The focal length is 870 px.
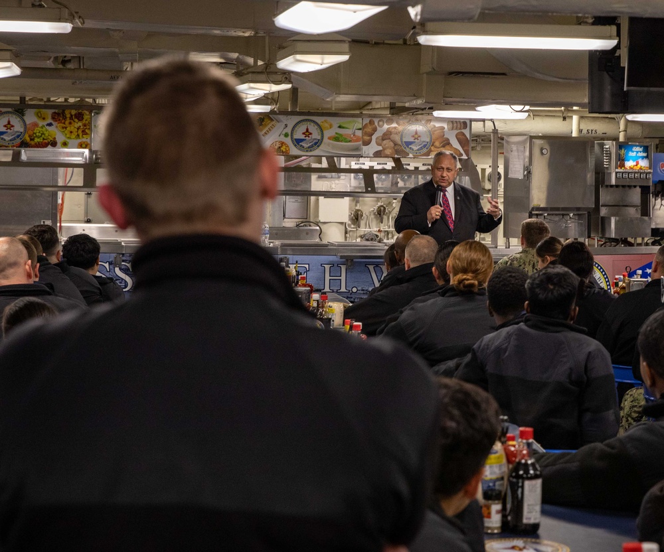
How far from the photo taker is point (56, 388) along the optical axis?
969mm

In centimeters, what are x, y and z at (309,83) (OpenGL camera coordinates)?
(-24, 198, -888)

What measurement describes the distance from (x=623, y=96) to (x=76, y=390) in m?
5.74

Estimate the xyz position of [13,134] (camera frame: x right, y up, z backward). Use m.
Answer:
(-3.46, 1.54, -9.40)

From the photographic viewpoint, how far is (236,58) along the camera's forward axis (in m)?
8.34

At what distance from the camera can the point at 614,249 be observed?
1009 cm

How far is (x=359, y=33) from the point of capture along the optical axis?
22.7 ft

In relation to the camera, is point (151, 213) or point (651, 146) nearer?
point (151, 213)

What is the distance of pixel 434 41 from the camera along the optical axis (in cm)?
531

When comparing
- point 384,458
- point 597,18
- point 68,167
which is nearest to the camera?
point 384,458

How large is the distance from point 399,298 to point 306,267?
120 inches

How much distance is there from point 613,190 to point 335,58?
24.1 ft

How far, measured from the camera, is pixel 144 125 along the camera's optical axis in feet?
3.25

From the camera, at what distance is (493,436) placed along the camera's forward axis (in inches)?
66.5

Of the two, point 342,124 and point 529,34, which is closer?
point 529,34

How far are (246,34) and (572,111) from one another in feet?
26.5

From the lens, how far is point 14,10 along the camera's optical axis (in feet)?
16.9

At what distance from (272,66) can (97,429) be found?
25.9ft

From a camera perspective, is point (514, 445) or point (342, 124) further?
point (342, 124)

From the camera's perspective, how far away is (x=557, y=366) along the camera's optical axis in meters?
3.31

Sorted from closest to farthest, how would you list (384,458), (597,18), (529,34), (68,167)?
(384,458) → (529,34) → (597,18) → (68,167)

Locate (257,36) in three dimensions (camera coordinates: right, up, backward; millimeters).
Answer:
(-756, 2445, -8836)

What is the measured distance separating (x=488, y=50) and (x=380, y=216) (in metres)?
6.28
